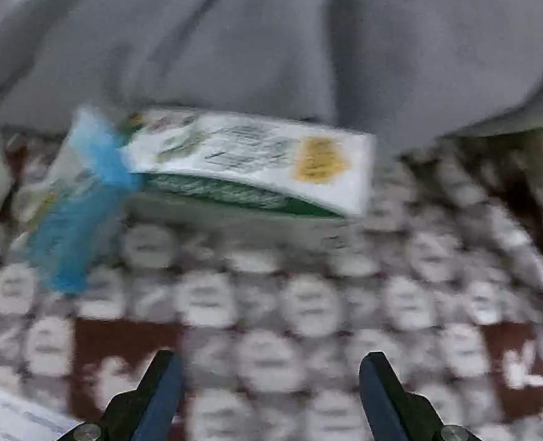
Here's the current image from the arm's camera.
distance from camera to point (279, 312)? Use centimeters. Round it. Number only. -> 17
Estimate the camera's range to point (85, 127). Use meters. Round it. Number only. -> 0.14
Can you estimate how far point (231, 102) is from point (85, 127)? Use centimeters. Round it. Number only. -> 7
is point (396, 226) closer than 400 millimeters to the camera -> yes
